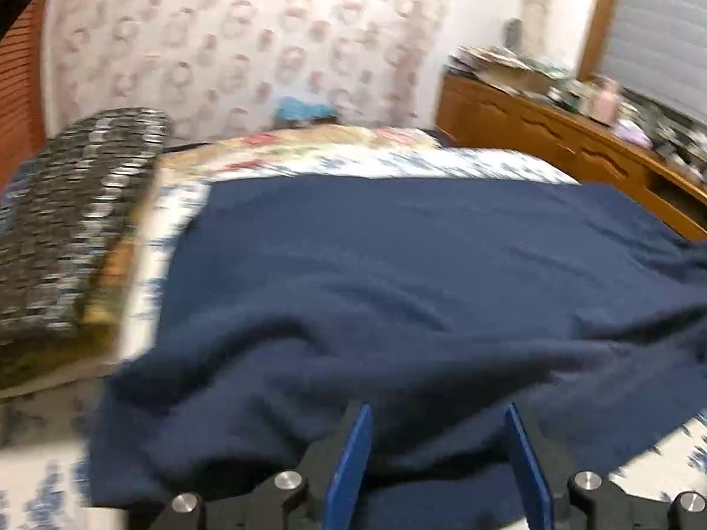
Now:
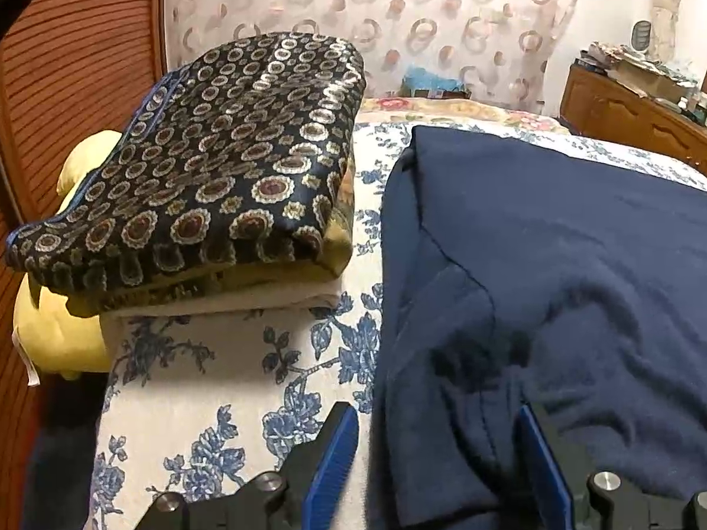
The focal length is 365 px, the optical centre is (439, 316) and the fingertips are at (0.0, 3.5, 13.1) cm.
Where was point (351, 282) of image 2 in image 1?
[125, 350]
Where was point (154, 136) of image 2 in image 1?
[3, 240]
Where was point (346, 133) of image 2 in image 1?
[120, 220]
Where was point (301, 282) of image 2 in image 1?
[88, 356]
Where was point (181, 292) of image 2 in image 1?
[23, 375]
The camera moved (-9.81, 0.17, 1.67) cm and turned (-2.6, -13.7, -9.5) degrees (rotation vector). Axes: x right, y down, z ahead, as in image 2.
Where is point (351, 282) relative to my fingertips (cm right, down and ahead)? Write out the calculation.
Match in image 1: (125, 350)
Lens distortion: too large to triangulate
Depth by eye ~ 18.2 cm
Right of the camera ~ -4.5 cm
Down from the camera ~ -1.8 cm
From the fingertips = (right, down, depth) - fingertips = (-4.5, -1.8, 18.2) - (0.0, 3.5, 13.1) = (-4.5, -5.3, 5.1) cm
Between the fingers? no
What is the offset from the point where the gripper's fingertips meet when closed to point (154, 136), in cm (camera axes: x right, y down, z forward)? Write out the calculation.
Match in image 1: (3, 240)
Lens distortion: too large to triangulate
Depth by eye ~ 16.1 cm
Right of the camera ~ -18.7 cm
Down from the camera ~ -11.9 cm
From the fingertips = (right, down, depth) - fingertips = (-18.7, -11.9, 16.1) - (0.0, 3.5, 13.1) = (-18.7, -15.4, 3.0) cm
Between the fingers? no
